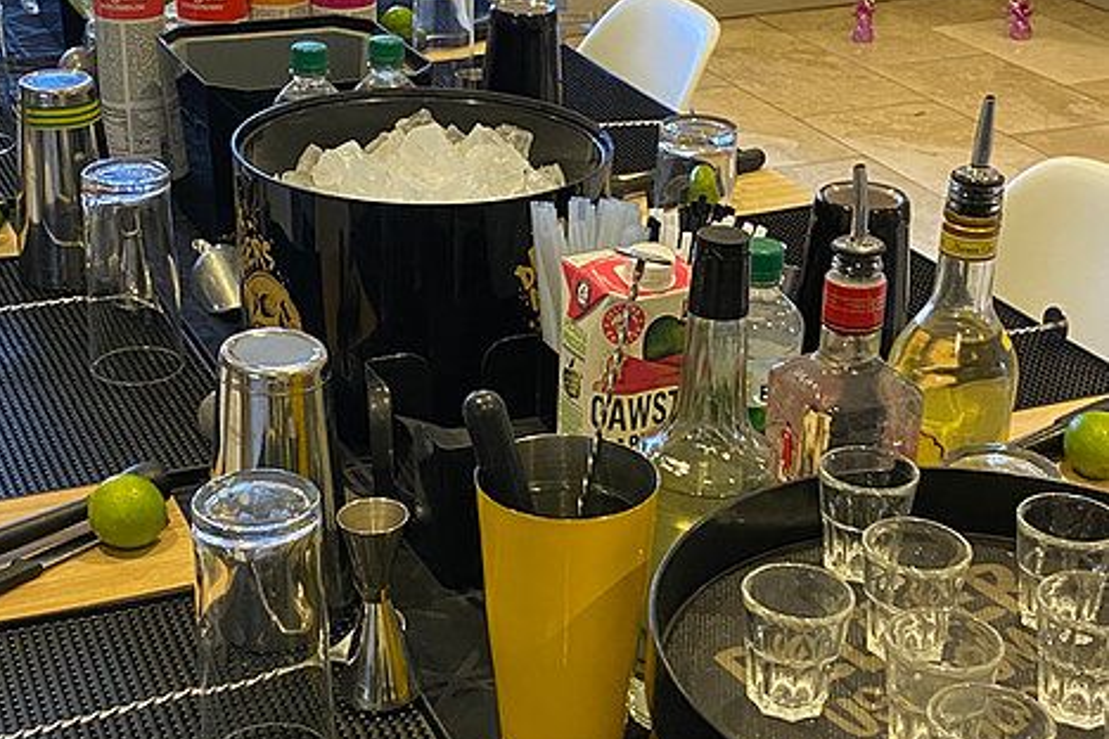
* **real length of the clear liquor bottle at column 707, row 410:** 0.3m
